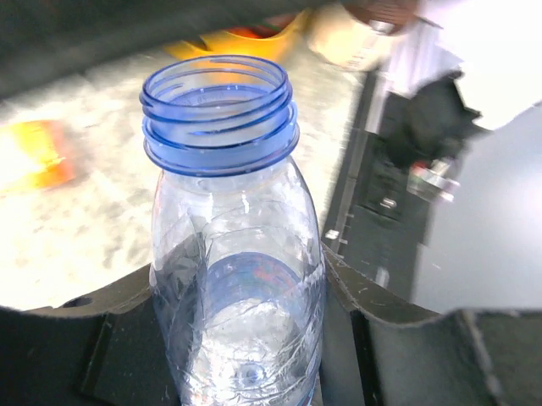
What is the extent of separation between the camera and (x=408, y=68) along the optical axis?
1.799ft

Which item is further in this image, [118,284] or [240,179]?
[118,284]

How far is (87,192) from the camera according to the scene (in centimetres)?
35.8

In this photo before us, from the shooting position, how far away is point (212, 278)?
78 millimetres

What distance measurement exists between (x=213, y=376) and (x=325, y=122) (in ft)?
1.42

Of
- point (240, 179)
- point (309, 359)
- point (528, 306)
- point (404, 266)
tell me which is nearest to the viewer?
point (240, 179)

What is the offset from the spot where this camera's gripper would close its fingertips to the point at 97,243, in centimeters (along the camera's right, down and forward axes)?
(-17.5, 2.2, 19.8)

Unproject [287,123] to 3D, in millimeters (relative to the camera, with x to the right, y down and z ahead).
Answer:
(3, -15, 63)

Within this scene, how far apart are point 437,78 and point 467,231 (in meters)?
0.24

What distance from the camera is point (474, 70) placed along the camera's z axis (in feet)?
1.08

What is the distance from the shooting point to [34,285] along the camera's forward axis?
1.054 ft

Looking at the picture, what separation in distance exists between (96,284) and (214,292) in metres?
0.31

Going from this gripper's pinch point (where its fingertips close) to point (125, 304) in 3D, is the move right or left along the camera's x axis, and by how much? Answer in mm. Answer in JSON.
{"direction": "left", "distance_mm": 26}

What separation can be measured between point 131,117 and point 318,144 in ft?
0.79

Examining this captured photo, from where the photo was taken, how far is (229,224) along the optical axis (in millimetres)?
71

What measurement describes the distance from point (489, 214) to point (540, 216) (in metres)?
0.11

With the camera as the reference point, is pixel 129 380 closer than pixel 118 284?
Yes

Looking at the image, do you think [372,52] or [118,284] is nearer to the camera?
[118,284]

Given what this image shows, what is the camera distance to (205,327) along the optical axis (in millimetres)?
79

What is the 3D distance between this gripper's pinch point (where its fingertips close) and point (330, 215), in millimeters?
299

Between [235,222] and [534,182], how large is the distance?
0.67m

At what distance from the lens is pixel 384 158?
18.58 inches

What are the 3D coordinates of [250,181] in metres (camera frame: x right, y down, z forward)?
(-0.004, -0.005, 0.066)

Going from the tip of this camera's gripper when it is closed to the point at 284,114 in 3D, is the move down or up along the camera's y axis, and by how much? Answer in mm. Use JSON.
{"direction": "up", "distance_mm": 34}

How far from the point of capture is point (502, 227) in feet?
1.67

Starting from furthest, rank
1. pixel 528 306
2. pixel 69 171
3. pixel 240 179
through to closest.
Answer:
1. pixel 528 306
2. pixel 69 171
3. pixel 240 179

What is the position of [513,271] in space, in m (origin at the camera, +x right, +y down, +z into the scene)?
(0.366, 0.099, 0.493)
